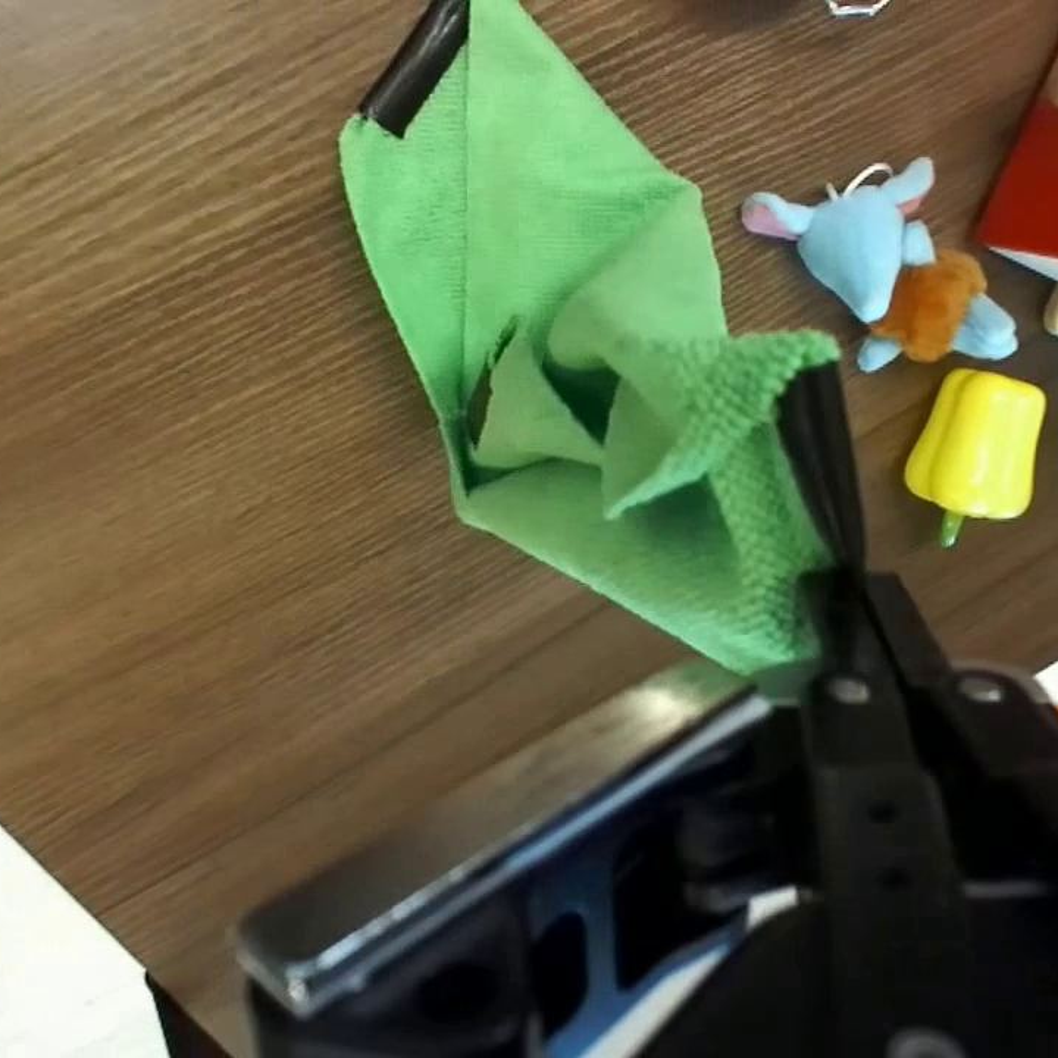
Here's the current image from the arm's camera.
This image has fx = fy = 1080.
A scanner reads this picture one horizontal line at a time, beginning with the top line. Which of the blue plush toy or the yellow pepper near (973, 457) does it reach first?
the blue plush toy
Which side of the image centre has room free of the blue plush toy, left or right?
left
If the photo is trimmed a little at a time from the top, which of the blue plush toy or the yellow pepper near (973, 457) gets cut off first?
the blue plush toy
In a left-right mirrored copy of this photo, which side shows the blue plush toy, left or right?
left
